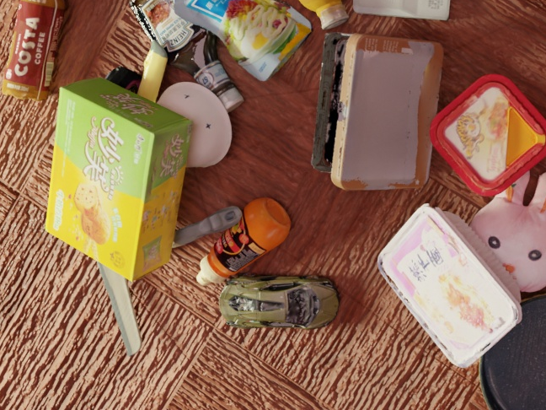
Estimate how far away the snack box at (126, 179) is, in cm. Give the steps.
Edges: (120, 86), (121, 275)
Physical span ≈ 23.5 cm
Apparent span = √((121 - 120)² + (275 - 86)²) = 189 px
Focal length ≈ 770 px
Distance from the camera = focal length × physical span / apparent span = 770 × 23.5 / 189 = 95.7 cm
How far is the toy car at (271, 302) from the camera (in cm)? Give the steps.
Edges: (218, 300), (339, 303)
Physical span ≈ 15.8 cm
Apparent span = √((339 - 218)² + (303 - 300)²) = 121 px
Distance from the camera = focal length × physical span / apparent span = 770 × 15.8 / 121 = 100.5 cm
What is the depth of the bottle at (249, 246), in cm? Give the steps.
Edges: (202, 285), (282, 206)
Physical span ≈ 14.7 cm
Apparent span = √((282 - 202)² + (285 - 206)²) = 112 px
Distance from the camera = focal length × physical span / apparent span = 770 × 14.7 / 112 = 101.1 cm
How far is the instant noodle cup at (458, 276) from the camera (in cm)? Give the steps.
Edges: (405, 222), (499, 341)
Physical span ≈ 18.3 cm
Apparent span = √((499 - 405)² + (341 - 222)²) = 152 px
Distance from the camera = focal length × physical span / apparent span = 770 × 18.3 / 152 = 92.7 cm
